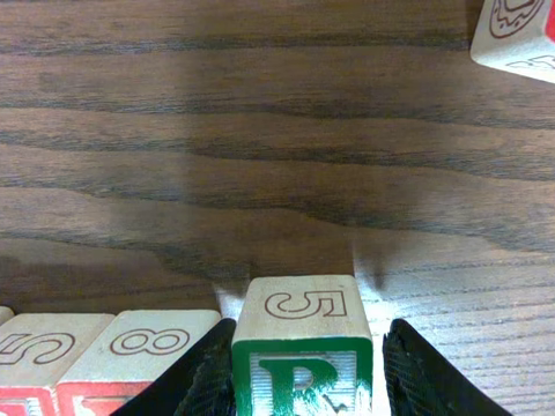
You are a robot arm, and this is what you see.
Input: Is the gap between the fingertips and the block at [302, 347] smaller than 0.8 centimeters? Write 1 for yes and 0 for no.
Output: 0
